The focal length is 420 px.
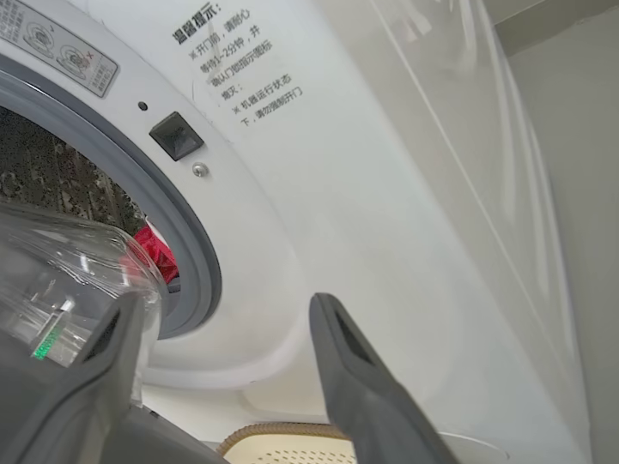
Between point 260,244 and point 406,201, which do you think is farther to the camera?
point 260,244

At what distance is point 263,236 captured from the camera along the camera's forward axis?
0.859 feet

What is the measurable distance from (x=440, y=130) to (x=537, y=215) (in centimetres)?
28.3

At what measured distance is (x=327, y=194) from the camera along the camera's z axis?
204 millimetres

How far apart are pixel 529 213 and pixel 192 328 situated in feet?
1.04

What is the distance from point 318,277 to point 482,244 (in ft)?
0.28

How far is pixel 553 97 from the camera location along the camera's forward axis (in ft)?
2.67

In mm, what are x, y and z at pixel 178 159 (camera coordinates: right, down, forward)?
(-71, -40, 225)

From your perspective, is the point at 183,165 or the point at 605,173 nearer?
the point at 183,165

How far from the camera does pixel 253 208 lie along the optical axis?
0.805 ft

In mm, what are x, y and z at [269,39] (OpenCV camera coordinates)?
(-15, -68, 155)

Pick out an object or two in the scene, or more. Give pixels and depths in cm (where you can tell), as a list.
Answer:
- white washing machine [368, 185]: 19.7 cm
- steel drum [25, 160]

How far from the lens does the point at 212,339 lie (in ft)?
1.28

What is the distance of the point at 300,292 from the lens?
0.951 ft

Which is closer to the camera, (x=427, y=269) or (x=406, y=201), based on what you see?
(x=406, y=201)

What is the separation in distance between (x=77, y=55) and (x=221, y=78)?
8.2cm

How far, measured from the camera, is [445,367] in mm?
303

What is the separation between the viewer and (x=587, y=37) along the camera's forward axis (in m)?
0.87
